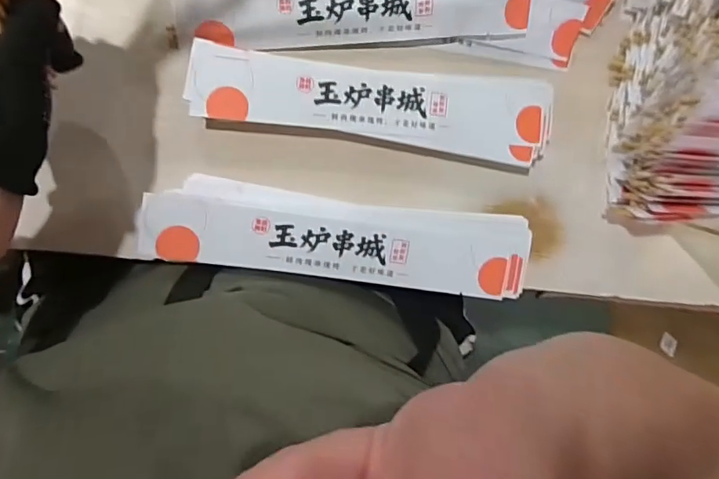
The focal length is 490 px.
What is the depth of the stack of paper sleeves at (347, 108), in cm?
39.1
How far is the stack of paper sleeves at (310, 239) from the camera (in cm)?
38.7
